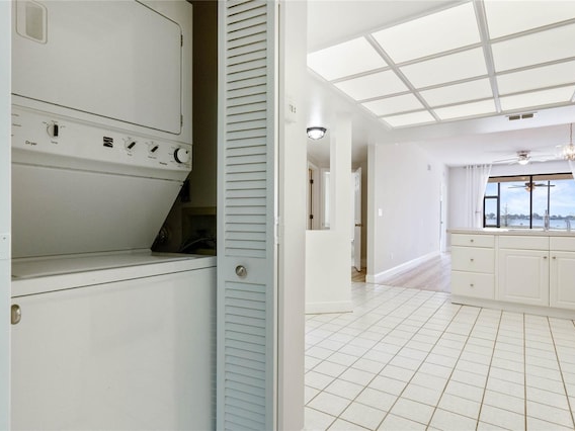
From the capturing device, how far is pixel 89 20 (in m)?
1.06

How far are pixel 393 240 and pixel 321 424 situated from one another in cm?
468

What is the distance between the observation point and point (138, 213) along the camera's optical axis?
4.52ft

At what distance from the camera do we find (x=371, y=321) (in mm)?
3476

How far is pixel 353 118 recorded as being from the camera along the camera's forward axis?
13.8 ft

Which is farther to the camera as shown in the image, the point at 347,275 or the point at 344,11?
the point at 347,275

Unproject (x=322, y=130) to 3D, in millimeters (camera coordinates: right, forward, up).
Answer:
(453, 4497, 1112)

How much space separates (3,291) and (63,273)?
0.80 feet

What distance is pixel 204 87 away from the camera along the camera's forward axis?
167 centimetres

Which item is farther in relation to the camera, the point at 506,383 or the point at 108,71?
the point at 506,383

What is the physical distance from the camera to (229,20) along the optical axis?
49.0 inches

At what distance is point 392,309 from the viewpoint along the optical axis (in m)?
3.91

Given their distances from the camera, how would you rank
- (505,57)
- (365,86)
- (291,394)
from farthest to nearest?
(365,86), (505,57), (291,394)

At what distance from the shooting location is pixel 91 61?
41.8 inches

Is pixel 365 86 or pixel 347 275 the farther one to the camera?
pixel 347 275

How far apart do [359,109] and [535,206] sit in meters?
7.50

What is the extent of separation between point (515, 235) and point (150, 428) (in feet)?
13.3

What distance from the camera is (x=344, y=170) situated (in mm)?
4013

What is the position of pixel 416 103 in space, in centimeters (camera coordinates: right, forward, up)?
(139, 373, 120)

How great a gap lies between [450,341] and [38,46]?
324 cm

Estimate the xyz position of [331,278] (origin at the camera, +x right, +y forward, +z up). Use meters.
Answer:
(0.49, 3.84, -0.70)

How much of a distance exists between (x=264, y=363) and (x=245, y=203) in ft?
1.82

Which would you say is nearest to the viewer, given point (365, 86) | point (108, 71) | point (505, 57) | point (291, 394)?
point (108, 71)
